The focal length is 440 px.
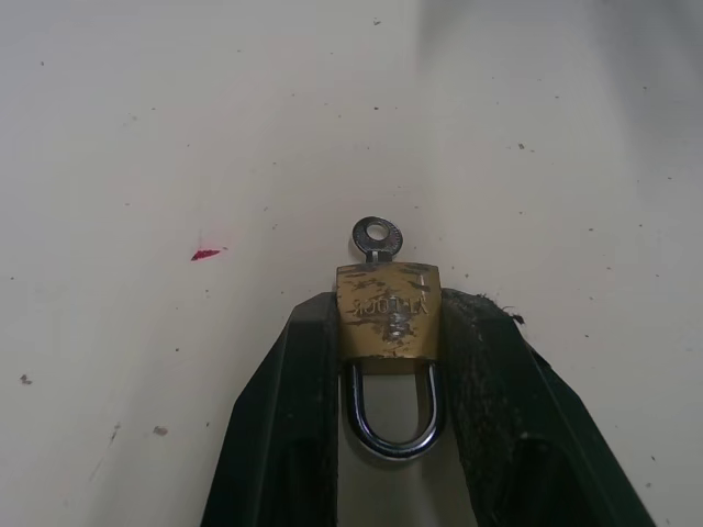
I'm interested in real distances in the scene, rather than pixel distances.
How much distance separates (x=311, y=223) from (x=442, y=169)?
41 millimetres

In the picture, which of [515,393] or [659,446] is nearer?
[515,393]

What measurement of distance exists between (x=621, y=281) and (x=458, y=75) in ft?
0.28

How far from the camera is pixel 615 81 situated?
0.477 ft

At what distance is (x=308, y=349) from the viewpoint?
72 millimetres

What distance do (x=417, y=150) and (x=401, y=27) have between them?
2.38 inches

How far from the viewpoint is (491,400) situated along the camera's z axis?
0.214 feet

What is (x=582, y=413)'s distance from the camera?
6.2 centimetres

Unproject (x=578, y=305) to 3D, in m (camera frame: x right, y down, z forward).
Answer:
(0.056, 0.010, 0.106)

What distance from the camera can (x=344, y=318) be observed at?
3.57 inches

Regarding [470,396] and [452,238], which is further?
[452,238]

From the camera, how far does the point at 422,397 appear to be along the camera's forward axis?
0.297ft

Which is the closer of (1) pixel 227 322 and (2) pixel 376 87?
(1) pixel 227 322

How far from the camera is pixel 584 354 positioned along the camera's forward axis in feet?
0.33

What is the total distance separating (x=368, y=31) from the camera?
0.16 m

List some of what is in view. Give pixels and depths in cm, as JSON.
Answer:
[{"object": "brass padlock", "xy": [388, 310], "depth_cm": 9.0}, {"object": "silvery shackle", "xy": [390, 415], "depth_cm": 9.0}, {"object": "key", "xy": [375, 235], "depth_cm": 11.3}]

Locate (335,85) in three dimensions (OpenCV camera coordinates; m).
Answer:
(-0.005, -0.060, 0.144)

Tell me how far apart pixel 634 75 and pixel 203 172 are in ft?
0.48
